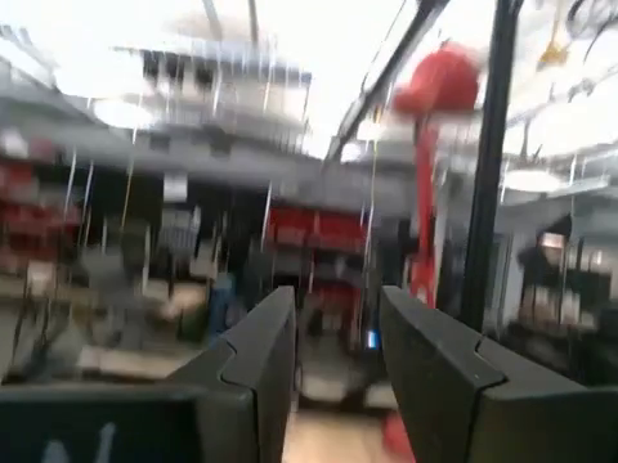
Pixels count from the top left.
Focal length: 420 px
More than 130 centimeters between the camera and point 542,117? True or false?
True.
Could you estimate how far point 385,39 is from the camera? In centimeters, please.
317.2 centimeters.
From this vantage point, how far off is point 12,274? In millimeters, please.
2056 millimeters.
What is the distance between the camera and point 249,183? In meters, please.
4.178 meters.
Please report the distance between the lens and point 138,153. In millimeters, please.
4142 millimeters.
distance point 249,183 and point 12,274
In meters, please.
2.407 meters.
